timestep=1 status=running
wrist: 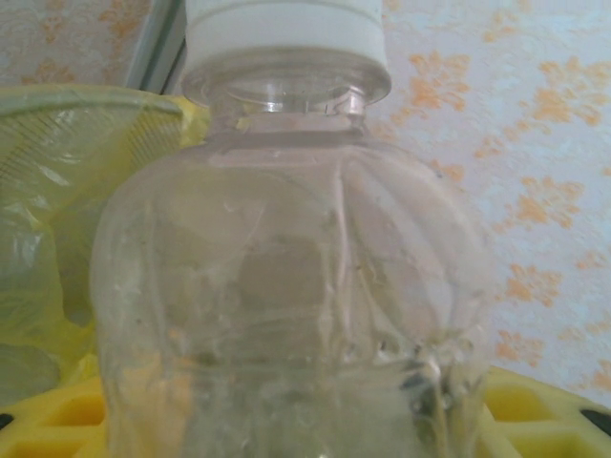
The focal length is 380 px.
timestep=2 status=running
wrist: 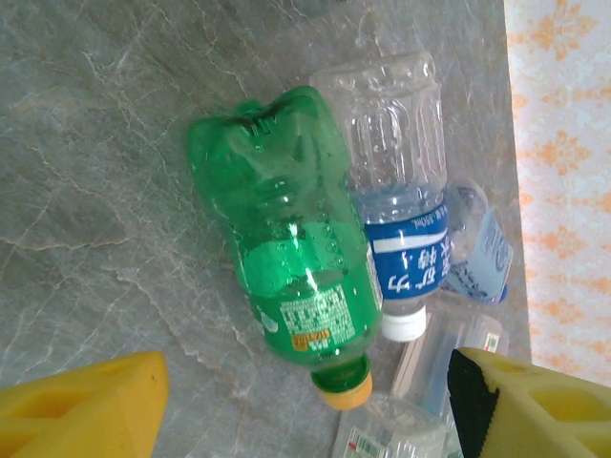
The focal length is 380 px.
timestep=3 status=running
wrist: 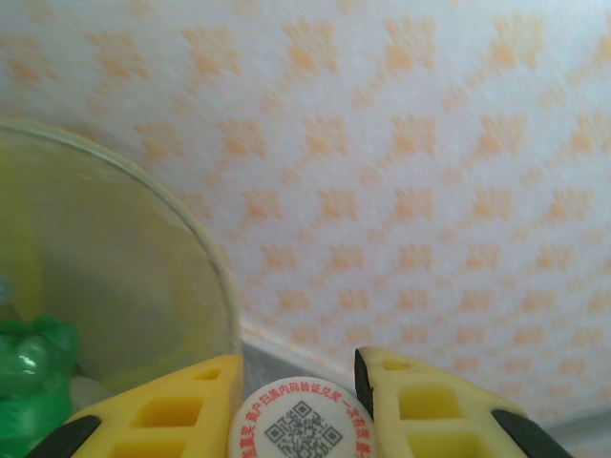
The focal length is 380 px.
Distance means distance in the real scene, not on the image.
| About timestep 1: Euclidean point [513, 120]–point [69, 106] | 31 cm |
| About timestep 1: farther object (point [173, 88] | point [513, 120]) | point [173, 88] |
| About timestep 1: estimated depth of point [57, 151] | 18 cm |
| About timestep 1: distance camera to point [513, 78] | 29 cm |
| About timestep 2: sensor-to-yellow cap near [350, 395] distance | 19 cm |
